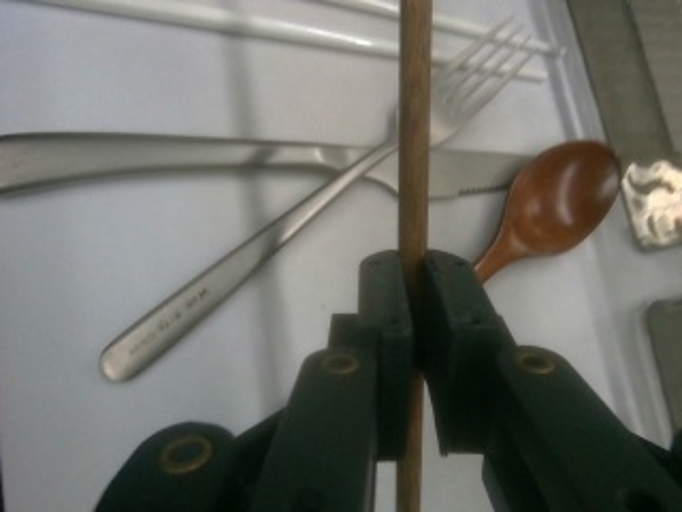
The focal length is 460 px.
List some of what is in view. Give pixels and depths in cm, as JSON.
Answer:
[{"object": "wooden chopstick", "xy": [412, 129], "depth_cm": 8.4}]

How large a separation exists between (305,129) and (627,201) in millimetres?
155

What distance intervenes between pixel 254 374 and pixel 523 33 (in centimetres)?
19.8

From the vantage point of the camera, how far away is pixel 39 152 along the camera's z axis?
0.479 ft

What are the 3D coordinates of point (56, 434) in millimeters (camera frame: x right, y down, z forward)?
(-82, 52, 139)

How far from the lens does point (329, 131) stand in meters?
0.180

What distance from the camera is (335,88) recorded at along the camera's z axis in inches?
7.24

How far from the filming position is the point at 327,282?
0.555ft

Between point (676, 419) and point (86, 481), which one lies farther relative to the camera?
point (676, 419)

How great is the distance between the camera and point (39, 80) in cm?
15.4

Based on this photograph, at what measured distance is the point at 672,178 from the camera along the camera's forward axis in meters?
0.189

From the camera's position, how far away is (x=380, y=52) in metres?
0.192

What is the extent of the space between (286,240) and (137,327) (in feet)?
0.178

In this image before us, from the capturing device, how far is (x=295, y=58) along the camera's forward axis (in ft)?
0.594

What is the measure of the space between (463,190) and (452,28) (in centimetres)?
7.8

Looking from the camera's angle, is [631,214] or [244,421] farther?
[631,214]

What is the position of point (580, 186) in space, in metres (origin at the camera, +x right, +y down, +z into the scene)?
(0.099, -0.029, 0.185)

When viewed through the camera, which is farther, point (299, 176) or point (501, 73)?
point (501, 73)
